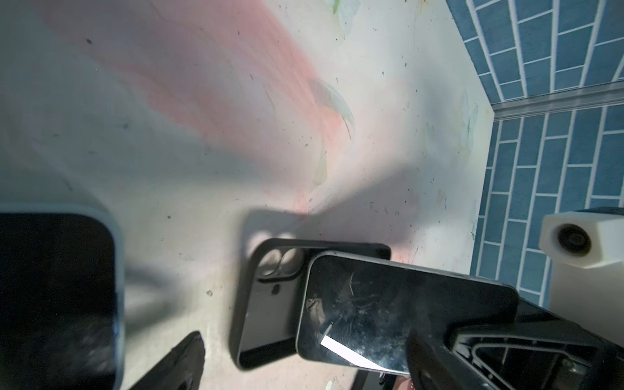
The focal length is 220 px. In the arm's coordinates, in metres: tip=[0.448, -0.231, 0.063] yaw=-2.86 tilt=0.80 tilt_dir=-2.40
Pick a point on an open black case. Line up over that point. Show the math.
Open black case: pixel (263, 304)
Where the gripper would land: (247, 298)
Gap right in the image ≈ 0.011 m
Gap up in the image ≈ -0.008 m
Image right, in the arm's axes = (cos(yaw), sin(yaw)) = (cos(-2.86), sin(-2.86)) = (-0.961, -0.278)
Image up, in the arm's axes = (-sin(yaw), cos(yaw)) = (0.278, -0.961)
Move = gap right × image right + gap up × image up = 0.011 × (-0.961, -0.278) + (-0.008) × (0.278, -0.961) = (-0.013, 0.005) m
Goal = tip + move = (0.448, -0.231) + (-0.013, 0.005) = (0.435, -0.226) m
Distance to move = √((-0.013)² + 0.005²) = 0.014 m
Lined up before the move (within 0.02 m)? 0.014 < 0.02, so yes
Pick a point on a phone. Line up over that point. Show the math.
Phone: pixel (388, 310)
Where the gripper would land: (247, 298)
Gap right in the image ≈ 0.073 m
Gap up in the image ≈ -0.015 m
Image right, in the arm's axes = (cos(yaw), sin(yaw)) = (cos(-2.86), sin(-2.86)) = (-0.961, -0.278)
Image up, in the arm's axes = (-sin(yaw), cos(yaw)) = (0.278, -0.961)
Move = gap right × image right + gap up × image up = 0.073 × (-0.961, -0.278) + (-0.015) × (0.278, -0.961) = (-0.074, -0.006) m
Goal = tip + move = (0.448, -0.231) + (-0.074, -0.006) = (0.374, -0.237) m
Distance to move = √((-0.074)² + (-0.006)²) = 0.074 m
Lined up before the move (within 0.02 m)? 0.074 ≥ 0.02, so no
